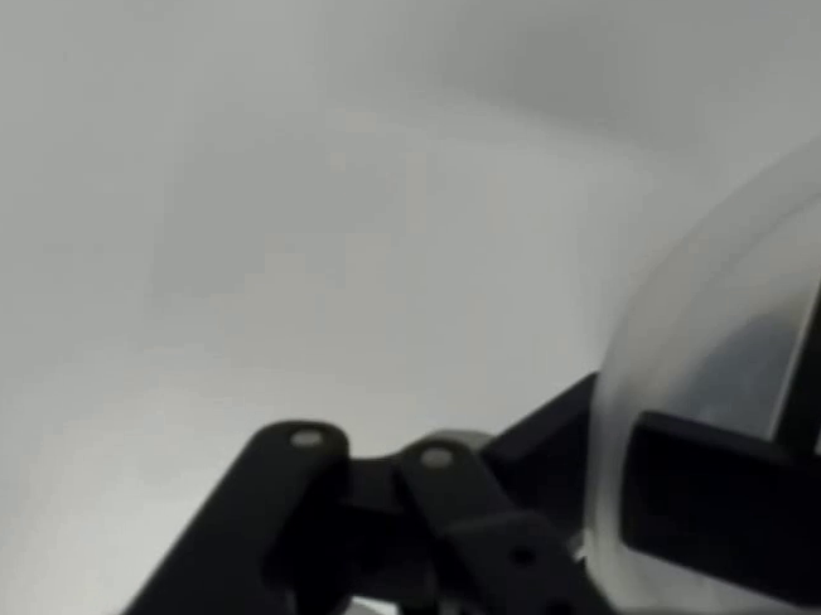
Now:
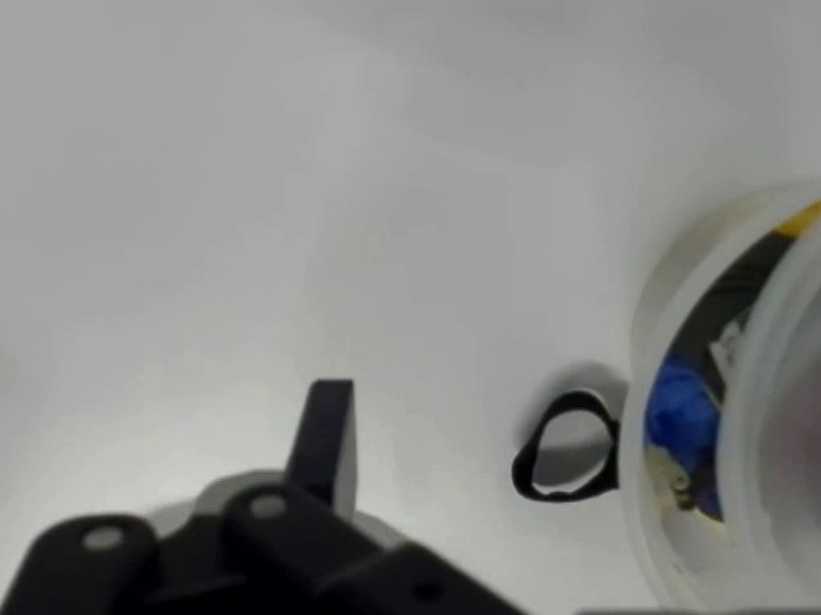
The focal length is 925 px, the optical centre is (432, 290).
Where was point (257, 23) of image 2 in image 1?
[212, 116]
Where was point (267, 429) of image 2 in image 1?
hidden
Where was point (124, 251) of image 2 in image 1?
[89, 347]
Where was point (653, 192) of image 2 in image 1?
[619, 265]
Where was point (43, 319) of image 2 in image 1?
[11, 418]
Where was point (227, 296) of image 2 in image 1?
[196, 387]
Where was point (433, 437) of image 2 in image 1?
hidden
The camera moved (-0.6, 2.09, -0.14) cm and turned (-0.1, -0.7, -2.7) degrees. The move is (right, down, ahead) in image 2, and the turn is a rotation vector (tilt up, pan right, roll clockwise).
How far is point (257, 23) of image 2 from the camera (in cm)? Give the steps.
In image 1: (212, 116)
Lens distortion: small
Corrected for the turn = (212, 116) rotated by (0.1, 0.7, 2.7) degrees = (232, 105)
Parallax in y = 105 - 23 = 82 px
Pixels from centre = 105 - 290 = -185 px
Depth = (focal length · move down - pixels from centre · move ahead) / parallax = (925 · 2.09 - (-185) · (-0.14)) / 82 = (1933.25 - 25.9) / 82 = 1907.35 / 82 = 23.3 cm
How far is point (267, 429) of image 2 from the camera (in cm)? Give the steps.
In image 1: hidden, so can't triangulate
Depth ≈ 25.8 cm
